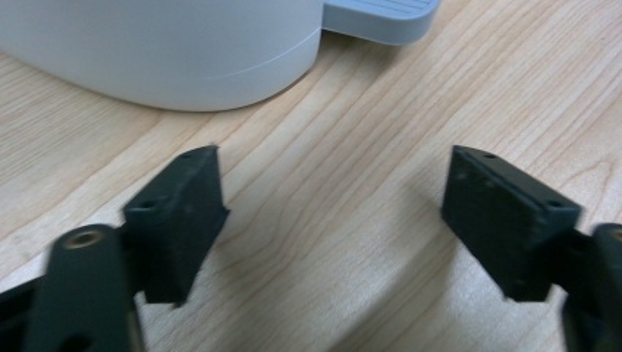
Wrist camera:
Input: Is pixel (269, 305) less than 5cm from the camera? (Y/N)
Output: N.
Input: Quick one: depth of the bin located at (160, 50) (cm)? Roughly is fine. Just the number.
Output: 9
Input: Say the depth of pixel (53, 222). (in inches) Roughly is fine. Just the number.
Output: 4
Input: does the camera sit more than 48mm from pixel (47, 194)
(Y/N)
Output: Y.
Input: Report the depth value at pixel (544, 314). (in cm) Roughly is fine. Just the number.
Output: 9
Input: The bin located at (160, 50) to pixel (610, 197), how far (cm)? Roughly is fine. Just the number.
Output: 15
